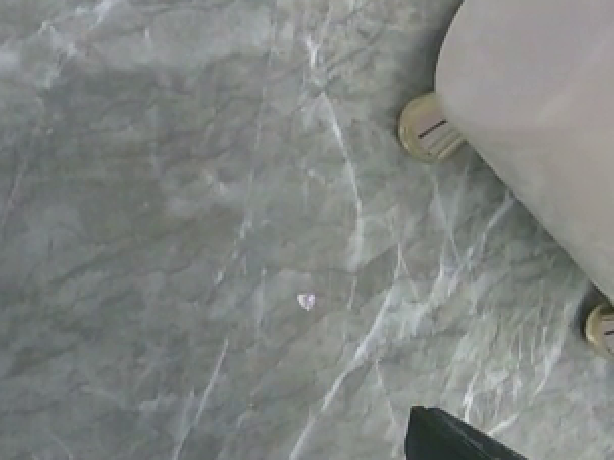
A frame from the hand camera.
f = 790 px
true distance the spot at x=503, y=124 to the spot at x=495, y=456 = 12.6 cm.
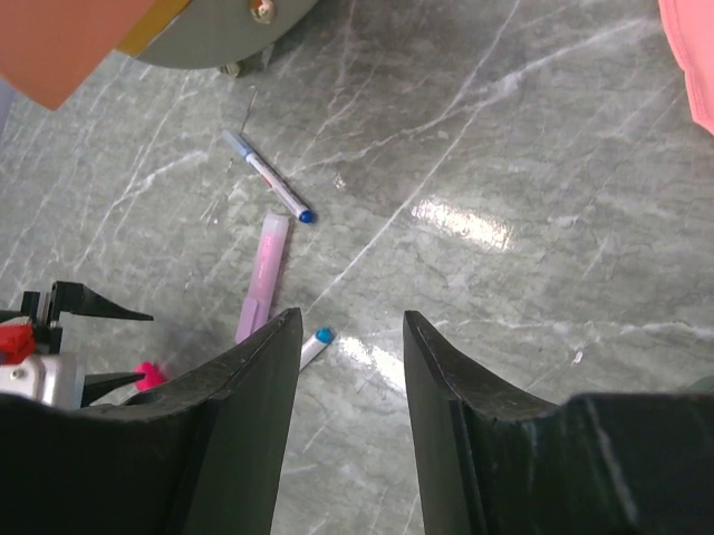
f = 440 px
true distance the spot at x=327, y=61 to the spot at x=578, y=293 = 27.5 cm.
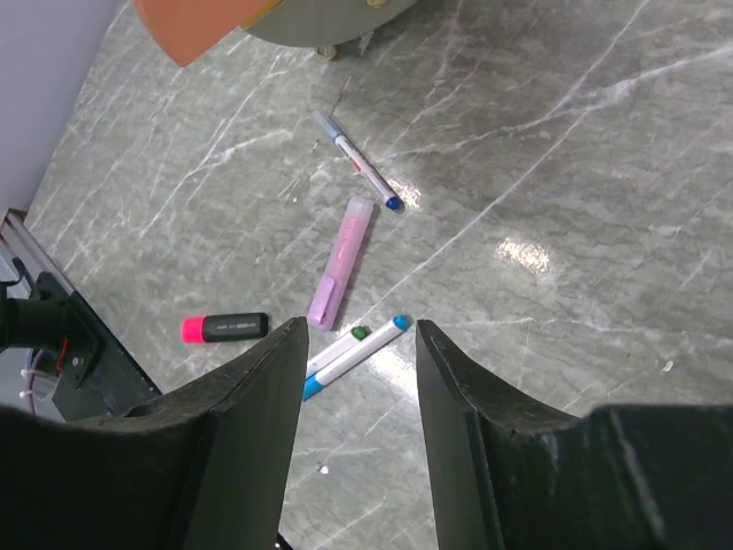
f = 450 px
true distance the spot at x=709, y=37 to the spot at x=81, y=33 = 83.5 cm.
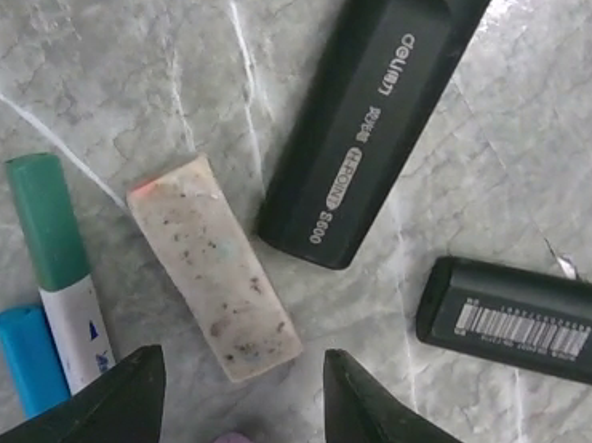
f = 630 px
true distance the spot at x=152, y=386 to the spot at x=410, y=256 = 7.1 cm.
